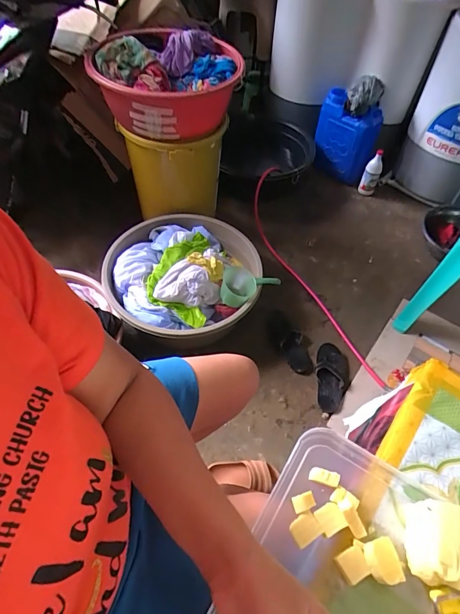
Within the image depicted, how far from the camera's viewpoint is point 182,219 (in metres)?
1.636

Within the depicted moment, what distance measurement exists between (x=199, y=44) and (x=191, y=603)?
1.758m

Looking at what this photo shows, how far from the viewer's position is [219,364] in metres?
0.719

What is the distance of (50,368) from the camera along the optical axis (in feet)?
0.834

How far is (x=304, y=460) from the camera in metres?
0.529

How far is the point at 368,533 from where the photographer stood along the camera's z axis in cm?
47.6

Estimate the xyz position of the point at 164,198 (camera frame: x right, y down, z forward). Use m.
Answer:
(-0.284, -0.473, 1.606)

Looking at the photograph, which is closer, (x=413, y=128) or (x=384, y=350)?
(x=384, y=350)

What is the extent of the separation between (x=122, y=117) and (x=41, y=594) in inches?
58.23

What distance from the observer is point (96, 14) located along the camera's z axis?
1499 mm

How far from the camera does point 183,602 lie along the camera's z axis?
46.7cm

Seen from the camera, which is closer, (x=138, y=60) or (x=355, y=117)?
(x=138, y=60)

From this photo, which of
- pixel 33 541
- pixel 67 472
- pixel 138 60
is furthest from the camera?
pixel 138 60

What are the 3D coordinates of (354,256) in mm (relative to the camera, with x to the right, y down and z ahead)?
(611, -248, 1813)

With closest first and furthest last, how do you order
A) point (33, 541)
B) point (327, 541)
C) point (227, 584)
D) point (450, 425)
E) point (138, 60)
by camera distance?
point (33, 541)
point (227, 584)
point (327, 541)
point (450, 425)
point (138, 60)

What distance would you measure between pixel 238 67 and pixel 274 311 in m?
0.953

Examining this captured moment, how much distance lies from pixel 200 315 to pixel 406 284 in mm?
1016

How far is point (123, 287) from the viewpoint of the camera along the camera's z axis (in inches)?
55.94

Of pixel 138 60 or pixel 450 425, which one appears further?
pixel 138 60

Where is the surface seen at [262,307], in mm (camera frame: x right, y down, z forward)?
(144, 1, 1613)

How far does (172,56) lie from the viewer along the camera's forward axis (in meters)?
1.455

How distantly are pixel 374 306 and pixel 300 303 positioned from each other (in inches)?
13.26

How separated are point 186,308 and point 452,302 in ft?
3.877
